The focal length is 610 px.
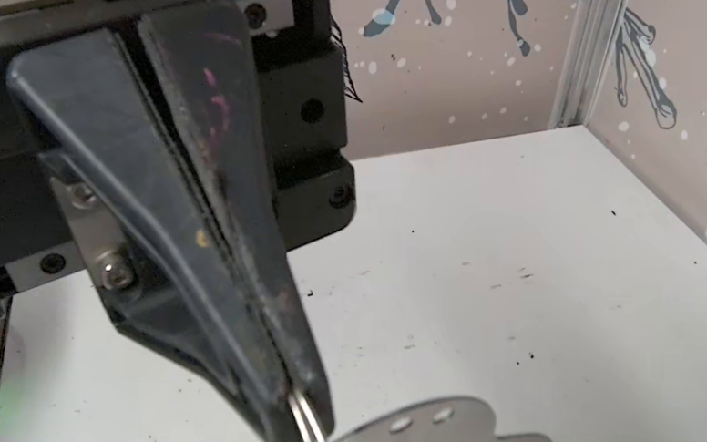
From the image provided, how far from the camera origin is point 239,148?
114mm

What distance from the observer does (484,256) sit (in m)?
0.641

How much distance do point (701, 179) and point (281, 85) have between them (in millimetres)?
694

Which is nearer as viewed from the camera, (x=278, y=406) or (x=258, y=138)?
(x=278, y=406)

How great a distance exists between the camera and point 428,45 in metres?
0.791

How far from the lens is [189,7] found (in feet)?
0.428

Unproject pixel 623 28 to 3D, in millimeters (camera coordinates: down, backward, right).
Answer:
(-231, -796, 350)

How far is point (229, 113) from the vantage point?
0.385ft

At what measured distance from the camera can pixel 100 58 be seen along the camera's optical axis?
0.121 meters

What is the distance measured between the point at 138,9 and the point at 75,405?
45.1 cm

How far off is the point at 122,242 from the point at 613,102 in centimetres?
81.8

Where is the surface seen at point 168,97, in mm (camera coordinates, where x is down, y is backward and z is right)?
(-22, -120, -36)

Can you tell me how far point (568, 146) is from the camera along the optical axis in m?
0.802

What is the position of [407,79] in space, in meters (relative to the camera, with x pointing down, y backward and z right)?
(-0.171, -0.811, 0.072)

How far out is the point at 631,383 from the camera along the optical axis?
0.524m

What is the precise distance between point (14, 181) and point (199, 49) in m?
0.054

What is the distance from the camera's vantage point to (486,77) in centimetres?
84.2

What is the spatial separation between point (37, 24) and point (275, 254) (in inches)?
2.68

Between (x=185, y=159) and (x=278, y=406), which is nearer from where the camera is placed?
(x=278, y=406)
